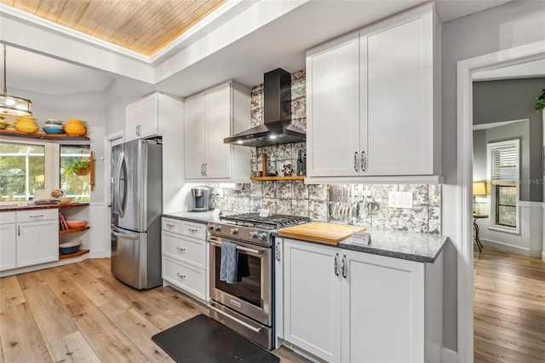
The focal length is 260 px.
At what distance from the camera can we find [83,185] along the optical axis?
16.1ft

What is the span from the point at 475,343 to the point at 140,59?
4.09 m

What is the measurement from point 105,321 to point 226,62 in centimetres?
274

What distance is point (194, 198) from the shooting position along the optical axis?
356 cm

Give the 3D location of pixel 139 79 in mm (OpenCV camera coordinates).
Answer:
(-1495, -1142, 2973)

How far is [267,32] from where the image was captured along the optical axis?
202cm

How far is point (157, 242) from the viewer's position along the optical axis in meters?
3.32

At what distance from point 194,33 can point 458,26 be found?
207 cm

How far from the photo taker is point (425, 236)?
1888mm

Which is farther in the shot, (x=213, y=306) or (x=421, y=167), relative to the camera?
(x=213, y=306)

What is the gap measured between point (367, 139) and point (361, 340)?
1.33 meters

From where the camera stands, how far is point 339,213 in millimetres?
2422

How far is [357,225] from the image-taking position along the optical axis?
2307mm

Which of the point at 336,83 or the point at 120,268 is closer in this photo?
the point at 336,83

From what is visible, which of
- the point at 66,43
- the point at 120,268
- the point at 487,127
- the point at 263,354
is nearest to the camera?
the point at 263,354

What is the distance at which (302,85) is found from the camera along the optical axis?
272 cm

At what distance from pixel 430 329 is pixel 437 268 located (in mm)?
366

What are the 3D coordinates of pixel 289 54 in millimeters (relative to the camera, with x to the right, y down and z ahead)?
(150, -1143, 2395)

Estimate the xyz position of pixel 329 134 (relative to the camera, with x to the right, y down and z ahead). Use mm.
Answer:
(464, -381, 2137)

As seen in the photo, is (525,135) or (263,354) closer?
(263,354)

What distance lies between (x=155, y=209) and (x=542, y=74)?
563 cm

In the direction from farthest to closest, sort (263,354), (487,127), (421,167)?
(487,127), (263,354), (421,167)

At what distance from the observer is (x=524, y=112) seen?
4.02m
